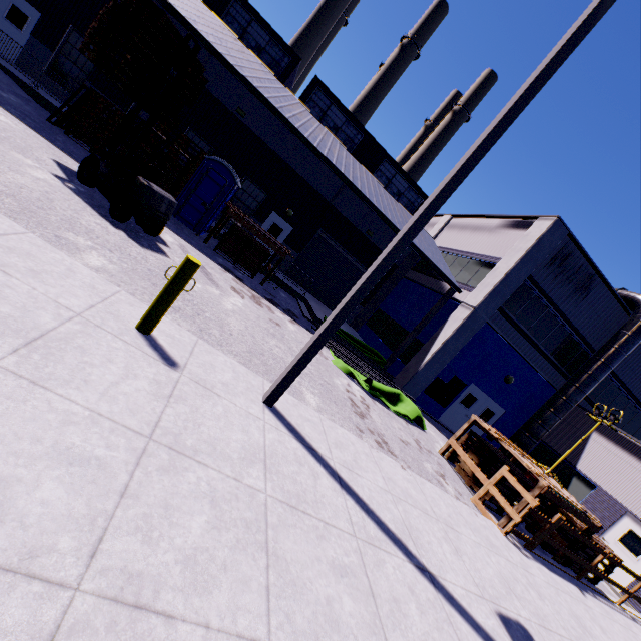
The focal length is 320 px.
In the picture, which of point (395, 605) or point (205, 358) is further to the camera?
point (205, 358)

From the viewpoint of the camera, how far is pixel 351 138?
68.4 ft

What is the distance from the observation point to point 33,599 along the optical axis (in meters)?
1.60

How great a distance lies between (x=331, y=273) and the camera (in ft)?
67.2

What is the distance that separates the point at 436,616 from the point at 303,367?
3.28 meters

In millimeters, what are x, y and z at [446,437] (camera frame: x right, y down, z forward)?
(5570, 5171, 14203)

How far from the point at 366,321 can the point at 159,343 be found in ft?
58.8

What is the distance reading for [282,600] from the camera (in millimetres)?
2502

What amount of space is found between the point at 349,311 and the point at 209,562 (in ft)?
10.7

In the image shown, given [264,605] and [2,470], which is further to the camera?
[264,605]

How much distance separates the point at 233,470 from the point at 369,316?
18657 mm

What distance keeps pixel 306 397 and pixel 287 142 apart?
15.7 metres

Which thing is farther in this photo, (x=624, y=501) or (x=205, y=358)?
(x=624, y=501)

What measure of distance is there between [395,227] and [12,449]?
44.8 ft

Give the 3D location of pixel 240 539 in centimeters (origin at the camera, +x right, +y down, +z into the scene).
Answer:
(-67, 184, 269)

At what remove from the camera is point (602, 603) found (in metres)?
8.77

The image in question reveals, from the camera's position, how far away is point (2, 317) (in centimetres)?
288

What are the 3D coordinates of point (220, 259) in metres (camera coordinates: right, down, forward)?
(-3.83, -2.33, 12.31)

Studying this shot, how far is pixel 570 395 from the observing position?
1562 cm

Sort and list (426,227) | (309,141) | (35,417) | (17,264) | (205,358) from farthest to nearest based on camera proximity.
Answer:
(426,227), (309,141), (205,358), (17,264), (35,417)

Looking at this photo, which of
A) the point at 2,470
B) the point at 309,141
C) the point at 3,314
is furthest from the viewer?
the point at 309,141

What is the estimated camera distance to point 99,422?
2688 mm

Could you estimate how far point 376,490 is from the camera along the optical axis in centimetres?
510
